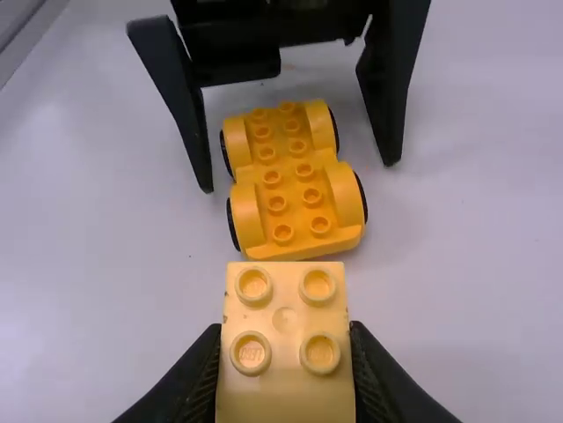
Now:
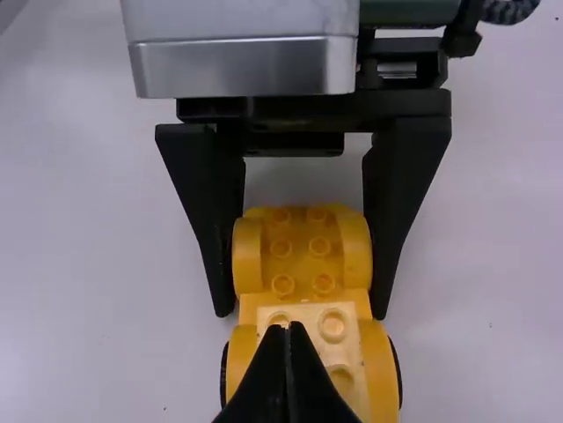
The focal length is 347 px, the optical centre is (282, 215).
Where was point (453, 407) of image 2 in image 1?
[427, 255]
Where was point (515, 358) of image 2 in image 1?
[486, 222]
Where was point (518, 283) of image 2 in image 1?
[496, 169]
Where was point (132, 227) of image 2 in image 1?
[170, 140]
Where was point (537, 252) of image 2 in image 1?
[517, 146]
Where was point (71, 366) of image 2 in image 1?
[123, 231]
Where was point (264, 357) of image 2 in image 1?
on the gripper
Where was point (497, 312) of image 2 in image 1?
[474, 190]
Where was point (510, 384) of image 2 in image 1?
[479, 240]
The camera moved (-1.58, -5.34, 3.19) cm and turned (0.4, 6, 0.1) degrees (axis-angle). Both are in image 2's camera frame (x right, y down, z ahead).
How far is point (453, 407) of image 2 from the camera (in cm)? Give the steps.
Same point in image 1: (427, 255)
Lens distortion: small
Corrected for the turn = (427, 255) rotated by (-0.4, -6, -0.1) degrees = (386, 256)
Shift in y = 256 - 407 = -151 px
Pixels from centre = 256 - 215 = 41 px
Depth = (focal length * move down - pixels from centre * move ahead) / shift = (347 * (-5.34) - 41 * 3.19) / (-151) = (-1852.98 - 130.79) / (-151) = -1983.77 / (-151) = 13.1 cm
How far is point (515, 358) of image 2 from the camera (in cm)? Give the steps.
Same point in image 1: (486, 222)
Lens distortion: small
Corrected for the turn = (486, 222) rotated by (-0.4, -6, -0.1) degrees = (440, 224)
Shift in y = 224 - 358 = -134 px
Pixels from centre = 224 - 215 = 9 px
Depth = (focal length * move down - pixels from centre * move ahead) / shift = (347 * (-5.34) - 9 * 3.19) / (-134) = (-1852.98 - 28.71) / (-134) = -1881.69 / (-134) = 14.0 cm
